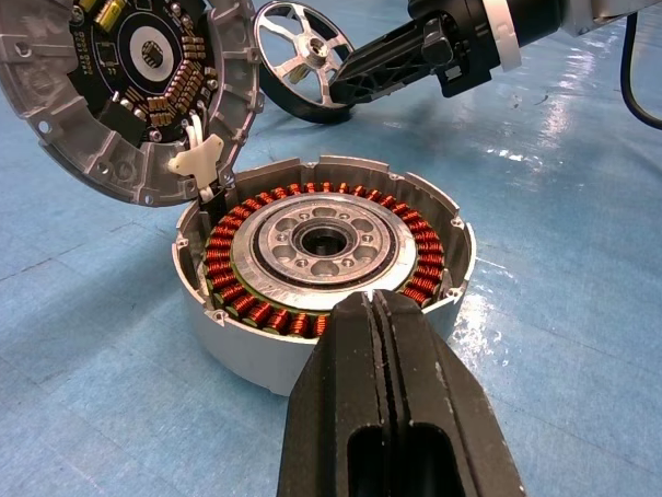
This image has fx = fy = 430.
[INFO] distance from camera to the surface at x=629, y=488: 0.112 meters
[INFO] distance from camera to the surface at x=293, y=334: 0.113 meters
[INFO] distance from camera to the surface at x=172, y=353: 0.139 meters
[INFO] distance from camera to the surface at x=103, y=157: 0.118 meters
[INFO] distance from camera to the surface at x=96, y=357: 0.136 meters
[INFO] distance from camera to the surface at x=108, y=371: 0.132 meters
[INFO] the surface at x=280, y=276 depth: 0.130 meters
